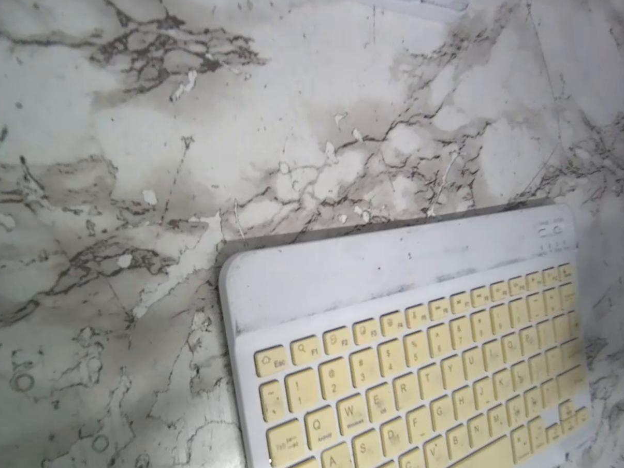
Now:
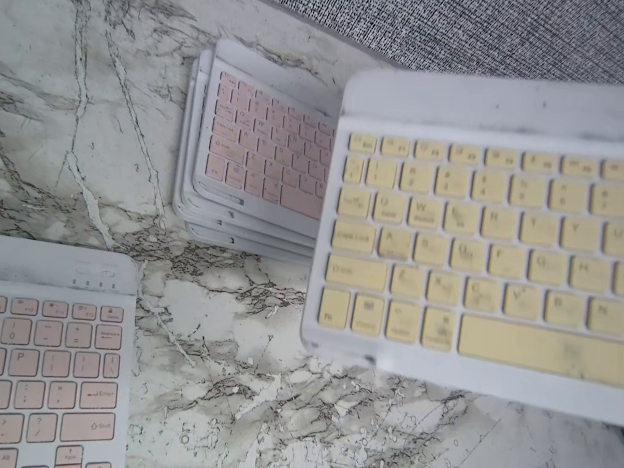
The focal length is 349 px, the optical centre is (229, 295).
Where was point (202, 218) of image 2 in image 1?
out of view
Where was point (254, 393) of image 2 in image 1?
[168, 261]
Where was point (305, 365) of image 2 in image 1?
[267, 190]
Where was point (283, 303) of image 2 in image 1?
[208, 65]
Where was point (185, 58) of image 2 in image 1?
out of view
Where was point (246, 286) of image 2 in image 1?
[113, 28]
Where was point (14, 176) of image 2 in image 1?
out of view
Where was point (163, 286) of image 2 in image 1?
out of view
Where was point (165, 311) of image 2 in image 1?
out of view
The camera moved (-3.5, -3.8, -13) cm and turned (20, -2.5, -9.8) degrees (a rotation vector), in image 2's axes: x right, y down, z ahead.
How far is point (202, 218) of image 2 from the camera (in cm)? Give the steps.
Match in image 1: out of view, so can't triangulate
Estimated depth ≈ 26.1 cm
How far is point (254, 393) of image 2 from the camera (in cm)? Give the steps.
Match in image 1: (168, 261)
Lens distortion: small
Corrected for the turn = (168, 261) rotated by (-20, 2.5, 9.8) degrees = (179, 375)
Disparity in x = 179 - 254 = -75 px
Pixels from centre = 179 - 229 = -50 px
Depth = (focal length * move right - pixels from centre * move ahead) / disparity = (349 * (-3.5) - (-50) * (-13)) / (-75) = (-1221.5 - 650) / (-75) = -1871.5 / (-75) = 25.0 cm
